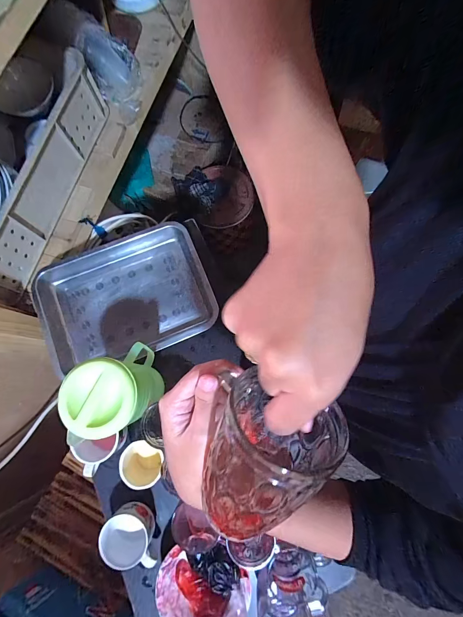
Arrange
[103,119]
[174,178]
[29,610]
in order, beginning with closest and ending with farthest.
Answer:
[29,610] < [103,119] < [174,178]

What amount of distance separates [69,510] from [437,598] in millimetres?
718

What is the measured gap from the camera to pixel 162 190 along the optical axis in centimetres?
129.5

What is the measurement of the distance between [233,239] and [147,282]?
753mm

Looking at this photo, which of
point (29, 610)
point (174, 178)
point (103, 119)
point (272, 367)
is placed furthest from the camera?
point (174, 178)

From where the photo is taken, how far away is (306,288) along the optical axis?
0.447 feet

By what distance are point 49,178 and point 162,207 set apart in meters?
0.67

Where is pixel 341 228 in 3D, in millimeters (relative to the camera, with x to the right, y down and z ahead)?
(53, -39, 138)

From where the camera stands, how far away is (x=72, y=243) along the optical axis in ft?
2.39

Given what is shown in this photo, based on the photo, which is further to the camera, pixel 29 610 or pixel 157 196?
pixel 157 196

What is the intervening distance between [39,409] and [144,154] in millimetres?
1142

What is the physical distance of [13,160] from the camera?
73.8 centimetres

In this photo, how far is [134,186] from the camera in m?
1.28

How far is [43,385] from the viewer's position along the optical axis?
2.591 feet

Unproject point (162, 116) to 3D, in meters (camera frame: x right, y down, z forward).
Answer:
(-0.355, -0.986, 1.494)

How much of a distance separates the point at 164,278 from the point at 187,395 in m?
0.46

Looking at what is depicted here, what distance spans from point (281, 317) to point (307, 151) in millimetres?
82

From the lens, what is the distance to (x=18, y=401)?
2.401ft

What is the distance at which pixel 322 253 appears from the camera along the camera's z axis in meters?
0.14

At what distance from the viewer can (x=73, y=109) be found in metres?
0.71

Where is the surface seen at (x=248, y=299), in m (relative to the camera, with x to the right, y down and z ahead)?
(0.009, -0.005, 0.154)

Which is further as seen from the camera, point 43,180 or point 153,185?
point 153,185

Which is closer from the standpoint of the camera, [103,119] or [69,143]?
[69,143]
